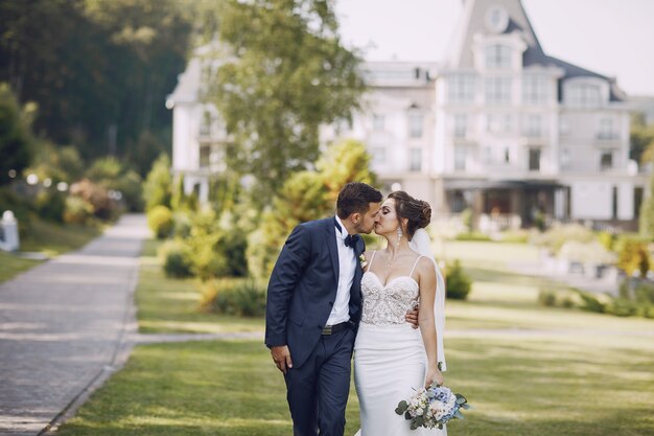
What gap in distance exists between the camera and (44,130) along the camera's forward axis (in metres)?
66.8

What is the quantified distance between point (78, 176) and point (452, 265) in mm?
37749

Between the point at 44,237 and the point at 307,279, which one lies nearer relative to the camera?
the point at 307,279

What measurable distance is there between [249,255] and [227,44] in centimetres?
861

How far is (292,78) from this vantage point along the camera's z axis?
77.5 feet

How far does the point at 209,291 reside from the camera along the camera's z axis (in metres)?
17.1

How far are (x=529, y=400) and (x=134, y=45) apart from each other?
2797 inches

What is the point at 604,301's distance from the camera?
21.4 meters

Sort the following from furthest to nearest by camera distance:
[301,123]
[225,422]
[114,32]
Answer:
[114,32], [301,123], [225,422]

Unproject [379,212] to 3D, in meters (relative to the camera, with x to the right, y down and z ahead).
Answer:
(0.35, -0.03, 5.54)

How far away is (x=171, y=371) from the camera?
10.3 meters

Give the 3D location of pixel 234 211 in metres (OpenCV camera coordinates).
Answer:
(-2.84, -0.19, 25.75)

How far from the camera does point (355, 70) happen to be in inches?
1032

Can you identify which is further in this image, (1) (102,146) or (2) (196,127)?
(1) (102,146)

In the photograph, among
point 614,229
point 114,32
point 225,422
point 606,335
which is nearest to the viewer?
point 225,422

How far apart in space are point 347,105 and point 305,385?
20507 millimetres

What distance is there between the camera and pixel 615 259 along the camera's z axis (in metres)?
27.9

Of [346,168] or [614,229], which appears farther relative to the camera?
[614,229]

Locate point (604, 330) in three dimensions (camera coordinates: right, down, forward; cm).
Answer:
(549, 224, 1658)

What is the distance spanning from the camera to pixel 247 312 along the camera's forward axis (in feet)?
54.7

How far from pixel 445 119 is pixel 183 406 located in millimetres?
51370

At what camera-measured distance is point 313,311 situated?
5234mm

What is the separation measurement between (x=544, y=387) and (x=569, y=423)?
2117 millimetres
